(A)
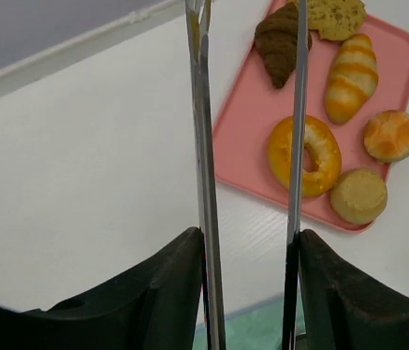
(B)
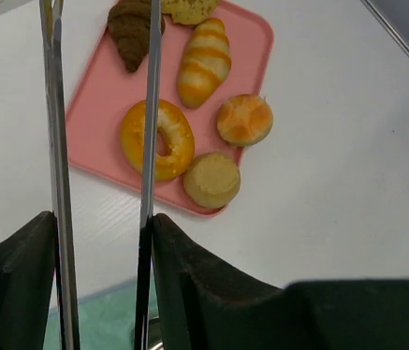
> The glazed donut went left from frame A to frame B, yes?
Yes
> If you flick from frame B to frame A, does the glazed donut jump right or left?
Right
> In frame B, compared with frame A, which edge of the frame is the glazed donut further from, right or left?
Right
